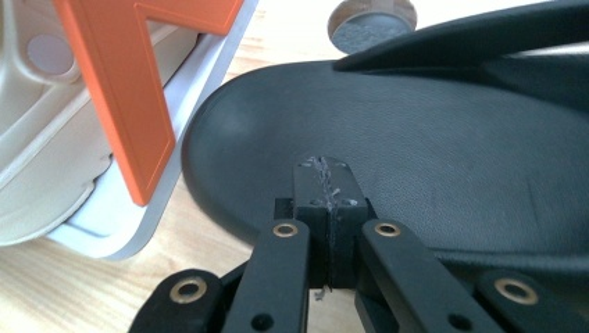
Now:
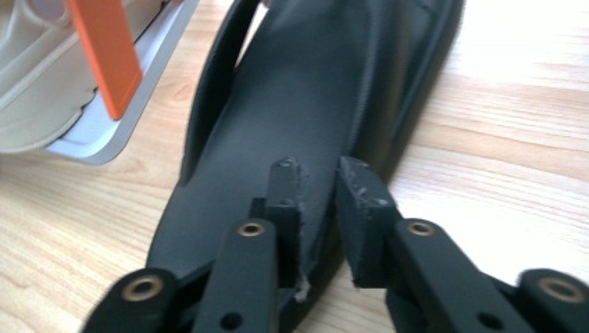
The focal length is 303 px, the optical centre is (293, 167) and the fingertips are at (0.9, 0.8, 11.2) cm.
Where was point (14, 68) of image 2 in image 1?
[8, 142]
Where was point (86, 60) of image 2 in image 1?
[100, 123]
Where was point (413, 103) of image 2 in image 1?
out of view
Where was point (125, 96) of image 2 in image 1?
[154, 172]
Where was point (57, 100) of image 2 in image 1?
[64, 177]
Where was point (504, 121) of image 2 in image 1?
out of view
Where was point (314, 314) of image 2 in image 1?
out of view
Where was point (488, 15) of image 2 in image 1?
out of view
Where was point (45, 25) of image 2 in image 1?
[46, 84]
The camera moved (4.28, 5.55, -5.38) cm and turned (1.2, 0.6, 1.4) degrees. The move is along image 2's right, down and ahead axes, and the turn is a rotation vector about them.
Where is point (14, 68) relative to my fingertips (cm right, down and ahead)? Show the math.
Same point in image 1: (8, 142)
Lens distortion: small
With the camera's turn undone = (8, 142) rotated by (-1.2, -0.6, -1.4) degrees = (2, 155)
Shift in y = 155 - 68 = 87 px
Pixels from centre = 155 - 167 = -12 px
Depth = (focal length * move down - pixels from centre * move ahead) / shift = (303 * 5.55 - (-12) * (-5.38)) / 87 = (1681.65 - 64.56) / 87 = 1617.09 / 87 = 18.6 cm
Right of the camera ≈ -17.3 cm
Down from the camera ≈ -6.1 cm
Offset = (right, down, depth) - fingertips = (-17.3, -6.1, 18.6) - (0.9, 0.8, 11.2) = (-18.2, -6.9, 7.4) cm
Is that point where the fingertips would close? no
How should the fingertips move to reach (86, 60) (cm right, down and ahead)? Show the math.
Same point in image 1: (100, 123)
Lens distortion: small
With the camera's turn undone = (100, 123) rotated by (-1.2, -0.6, -1.4) degrees = (95, 134)
Shift in y = 134 - 60 = 74 px
Pixels from centre = 134 - 167 = -33 px
Depth = (focal length * move down - pixels from centre * move ahead) / shift = (303 * 5.55 - (-33) * (-5.38)) / 74 = (1681.65 - 177.54) / 74 = 1504.11 / 74 = 20.3 cm
Right of the camera ≈ -14.0 cm
Down from the camera ≈ -7.3 cm
Offset = (right, down, depth) - fingertips = (-14.0, -7.3, 20.3) - (0.9, 0.8, 11.2) = (-14.9, -8.1, 9.1) cm
Is that point where the fingertips would close? no
